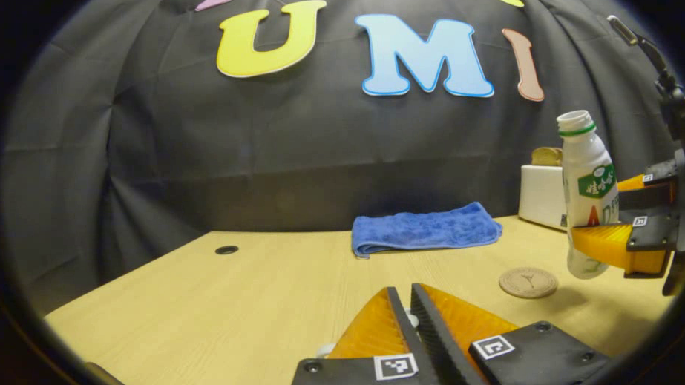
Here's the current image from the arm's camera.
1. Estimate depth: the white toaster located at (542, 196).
432 millimetres
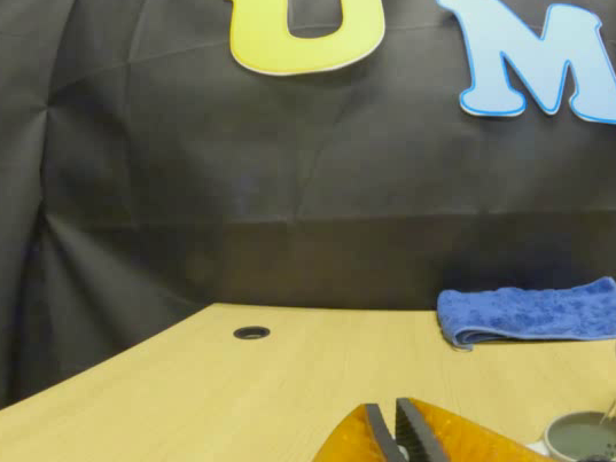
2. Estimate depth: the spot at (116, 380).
343 millimetres
